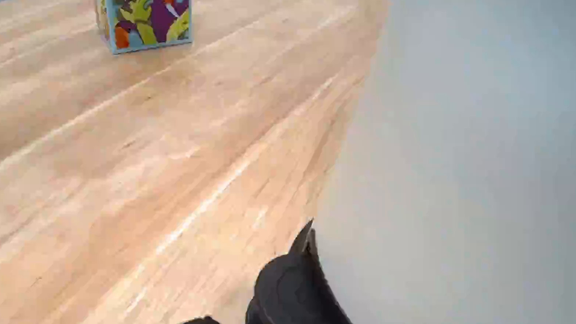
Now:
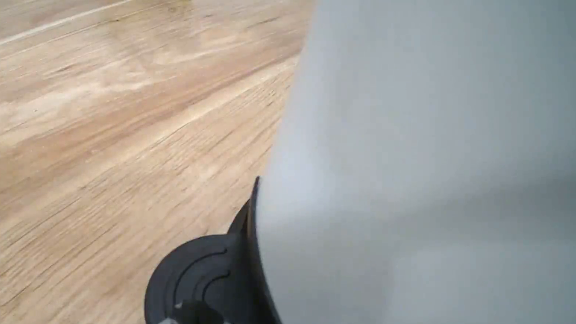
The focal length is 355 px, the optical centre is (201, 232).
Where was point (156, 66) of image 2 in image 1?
[196, 133]
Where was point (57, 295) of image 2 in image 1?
[192, 311]
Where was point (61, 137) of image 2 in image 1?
[149, 201]
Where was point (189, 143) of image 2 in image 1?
[242, 192]
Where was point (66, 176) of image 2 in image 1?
[165, 229]
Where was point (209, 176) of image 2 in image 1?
[265, 213]
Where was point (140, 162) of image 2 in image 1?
[213, 211]
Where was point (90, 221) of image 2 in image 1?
[195, 258]
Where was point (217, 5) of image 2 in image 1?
[222, 72]
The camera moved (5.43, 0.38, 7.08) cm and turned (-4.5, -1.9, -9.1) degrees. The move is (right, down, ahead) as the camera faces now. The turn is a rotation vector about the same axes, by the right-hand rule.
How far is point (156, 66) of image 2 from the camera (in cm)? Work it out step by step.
Same point in image 1: (196, 133)
Lens distortion: small
Corrected for the turn = (196, 133) rotated by (4.5, 1.9, 9.1) degrees = (226, 104)
Parallax in x = 226 - 156 = 70 px
Pixels from centre = 226 - 201 = 25 px
Depth = (focal length * move right - pixels from centre * move ahead) / parallax = (355 * 5.43 - 25 * 7.08) / 70 = (1927.65 - 177) / 70 = 1750.65 / 70 = 25.0 cm
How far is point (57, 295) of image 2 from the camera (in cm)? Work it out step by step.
Same point in image 1: (192, 311)
Lens distortion: small
Corrected for the turn = (192, 311) rotated by (4.5, 1.9, 9.1) degrees = (194, 281)
Parallax in x = 194 - 57 = 137 px
Pixels from centre = 194 - 201 = -7 px
Depth = (focal length * move right - pixels from centre * move ahead) / parallax = (355 * 5.43 - (-7) * 7.08) / 137 = (1927.65 - (-49.56)) / 137 = 1977.21 / 137 = 14.4 cm
